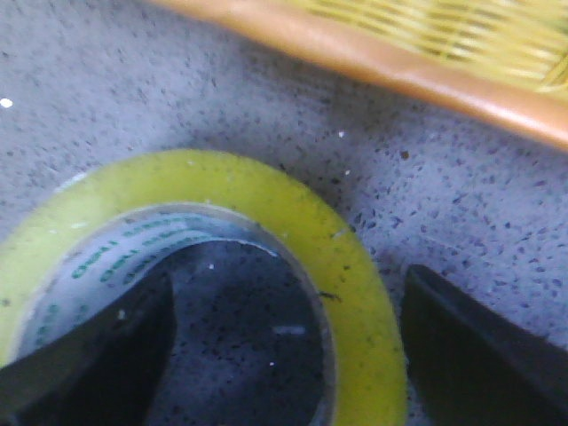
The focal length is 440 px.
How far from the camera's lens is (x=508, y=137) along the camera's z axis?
0.507 ft

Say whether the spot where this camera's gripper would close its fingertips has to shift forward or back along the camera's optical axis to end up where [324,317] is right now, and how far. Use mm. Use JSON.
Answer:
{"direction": "back", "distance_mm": 20}

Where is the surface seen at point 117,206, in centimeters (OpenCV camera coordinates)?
(-4.1, 0.3, 10.7)

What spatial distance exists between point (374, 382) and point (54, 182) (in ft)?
0.45

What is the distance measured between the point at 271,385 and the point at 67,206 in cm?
8.2

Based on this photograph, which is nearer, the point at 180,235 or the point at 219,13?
the point at 219,13

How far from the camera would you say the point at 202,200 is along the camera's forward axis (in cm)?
10.6

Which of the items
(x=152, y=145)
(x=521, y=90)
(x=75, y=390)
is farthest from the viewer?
(x=152, y=145)

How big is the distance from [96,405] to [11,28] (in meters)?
0.18

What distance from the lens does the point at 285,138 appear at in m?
0.16

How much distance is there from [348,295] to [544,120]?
0.05 metres

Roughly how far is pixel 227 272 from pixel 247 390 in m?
0.04

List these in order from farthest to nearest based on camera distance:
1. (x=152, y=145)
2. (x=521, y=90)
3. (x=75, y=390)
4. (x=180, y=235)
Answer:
(x=152, y=145) > (x=180, y=235) > (x=521, y=90) > (x=75, y=390)

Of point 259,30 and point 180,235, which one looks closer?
point 259,30

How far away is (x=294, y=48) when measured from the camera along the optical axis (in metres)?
0.10

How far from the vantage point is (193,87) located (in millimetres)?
172

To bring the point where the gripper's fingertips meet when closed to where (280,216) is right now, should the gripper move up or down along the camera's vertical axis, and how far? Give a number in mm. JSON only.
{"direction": "up", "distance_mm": 28}

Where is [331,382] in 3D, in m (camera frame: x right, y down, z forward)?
(0.010, 0.040, 0.094)

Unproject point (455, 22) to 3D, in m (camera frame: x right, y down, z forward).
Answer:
(0.057, -0.058, 0.148)

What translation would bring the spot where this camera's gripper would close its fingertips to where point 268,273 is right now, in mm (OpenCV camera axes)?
(-5, -6, 32)

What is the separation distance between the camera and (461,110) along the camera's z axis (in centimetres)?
9.5

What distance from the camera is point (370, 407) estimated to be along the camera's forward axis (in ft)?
0.30

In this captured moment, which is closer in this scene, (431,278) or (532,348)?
(532,348)

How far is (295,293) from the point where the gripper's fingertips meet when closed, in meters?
0.03

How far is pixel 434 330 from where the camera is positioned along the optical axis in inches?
3.69

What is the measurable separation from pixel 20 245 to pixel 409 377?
0.330 feet

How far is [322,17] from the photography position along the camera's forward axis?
10.1cm
